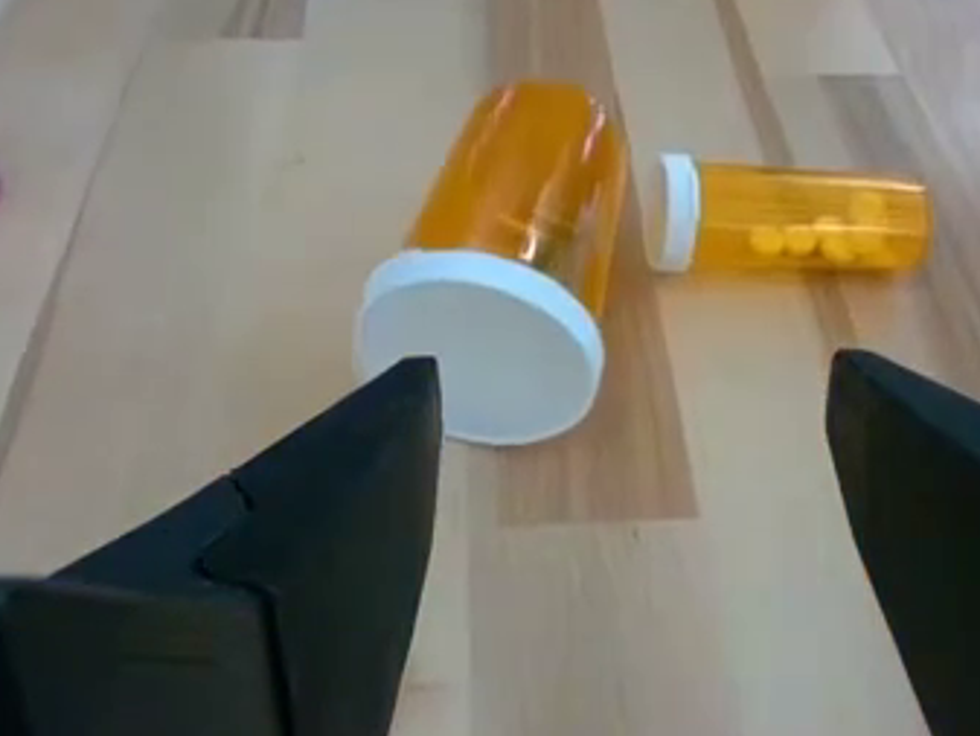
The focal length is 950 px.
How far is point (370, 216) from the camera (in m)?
0.225
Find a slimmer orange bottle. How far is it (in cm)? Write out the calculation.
Location: (798, 219)
Edge pixels: (654, 212), (929, 235)
Apparent size = sqrt((929 - 654)**2 + (235 - 212)**2) = 276 px
Physical size ~ 6.4 cm
Distance = focal length * physical size / apparent size = 950 * 6.4 / 276 = 22.0 cm
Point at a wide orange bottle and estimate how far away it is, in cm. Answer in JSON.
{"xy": [513, 254], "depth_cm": 16.7}
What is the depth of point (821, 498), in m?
0.182
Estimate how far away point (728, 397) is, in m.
0.197
